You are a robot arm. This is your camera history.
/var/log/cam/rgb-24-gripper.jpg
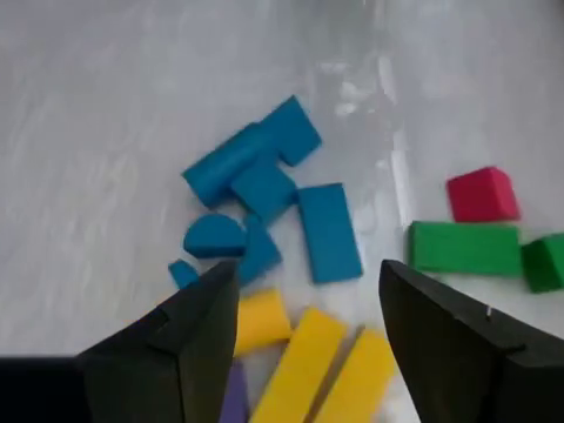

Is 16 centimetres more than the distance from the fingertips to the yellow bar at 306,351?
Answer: yep
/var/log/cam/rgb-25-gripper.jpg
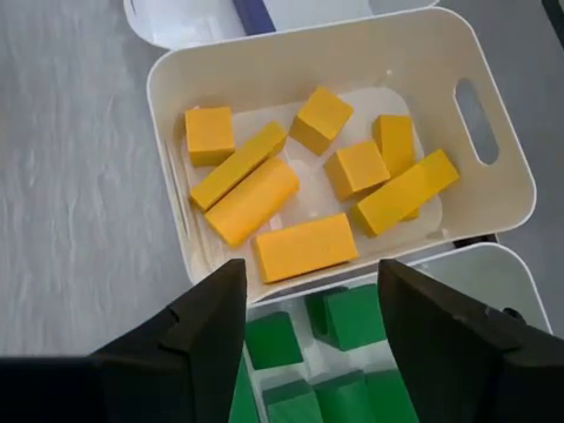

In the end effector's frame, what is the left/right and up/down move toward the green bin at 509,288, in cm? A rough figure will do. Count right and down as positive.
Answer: (+12, +6)
